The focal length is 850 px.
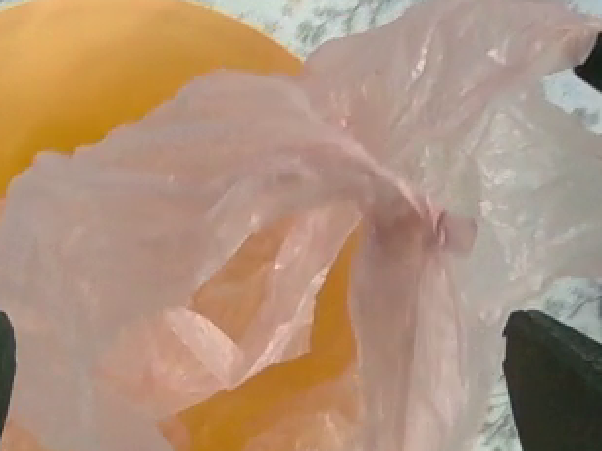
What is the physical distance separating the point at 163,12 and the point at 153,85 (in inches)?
1.60

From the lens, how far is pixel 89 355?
0.262 m

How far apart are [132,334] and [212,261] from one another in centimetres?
3.5

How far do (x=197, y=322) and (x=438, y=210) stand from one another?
8.5cm

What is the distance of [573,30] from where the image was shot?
0.825 ft

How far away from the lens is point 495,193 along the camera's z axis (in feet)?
0.910

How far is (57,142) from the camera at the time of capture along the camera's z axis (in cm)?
40.1

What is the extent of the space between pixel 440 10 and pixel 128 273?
131 millimetres

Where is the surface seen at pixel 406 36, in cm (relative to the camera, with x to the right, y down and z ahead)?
(3.4, -6.2, 27.6)

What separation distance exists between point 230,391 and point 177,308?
0.055 metres

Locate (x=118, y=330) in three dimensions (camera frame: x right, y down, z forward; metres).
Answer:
(-0.057, 0.033, 0.264)

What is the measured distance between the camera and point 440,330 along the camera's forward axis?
0.795ft

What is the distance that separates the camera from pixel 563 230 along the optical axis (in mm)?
285

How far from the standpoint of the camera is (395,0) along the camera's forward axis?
71.8 centimetres

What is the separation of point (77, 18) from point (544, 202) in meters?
0.208

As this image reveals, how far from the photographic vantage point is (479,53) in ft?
0.863

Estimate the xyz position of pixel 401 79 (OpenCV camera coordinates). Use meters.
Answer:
(0.032, -0.047, 0.269)

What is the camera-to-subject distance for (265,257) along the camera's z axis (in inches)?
11.33
